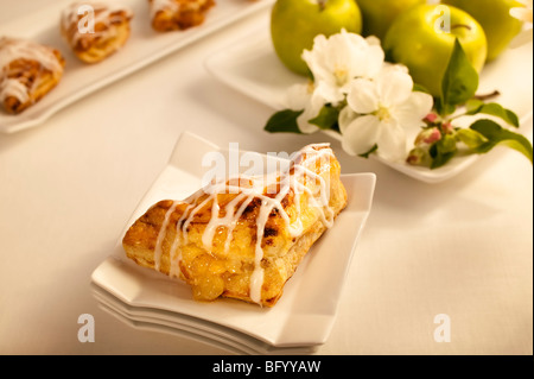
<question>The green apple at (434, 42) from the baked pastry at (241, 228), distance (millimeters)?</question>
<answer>around 282 millimeters</answer>
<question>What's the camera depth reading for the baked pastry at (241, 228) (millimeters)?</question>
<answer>around 532 millimeters</answer>
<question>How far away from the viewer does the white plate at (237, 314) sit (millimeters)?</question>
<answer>around 519 millimeters</answer>
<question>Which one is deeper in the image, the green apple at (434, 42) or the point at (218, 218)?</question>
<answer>the green apple at (434, 42)</answer>
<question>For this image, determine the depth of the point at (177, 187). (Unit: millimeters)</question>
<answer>around 600 millimeters</answer>
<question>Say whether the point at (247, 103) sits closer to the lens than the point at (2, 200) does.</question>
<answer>nope</answer>
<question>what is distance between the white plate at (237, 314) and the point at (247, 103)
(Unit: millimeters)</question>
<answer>around 292 millimeters</answer>
